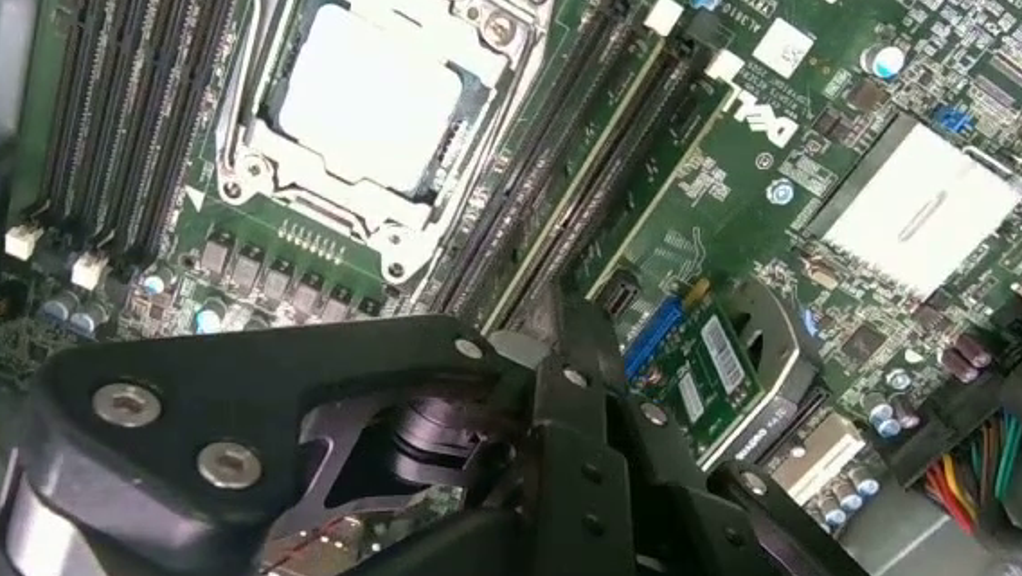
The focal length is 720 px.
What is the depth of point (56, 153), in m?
0.21
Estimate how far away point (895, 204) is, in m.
0.21
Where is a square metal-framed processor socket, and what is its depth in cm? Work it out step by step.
Position in the image: (385, 72)
Edges: (234, 66), (502, 138)
Size in pixels = √((502 − 234)² + (138 − 66)²) = 278 px
Physical size ≈ 7.8 cm
Distance from the camera = focal length × physical size / size in pixels = 720 × 7.8 / 278 = 20.2 cm
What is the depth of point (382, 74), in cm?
19.6
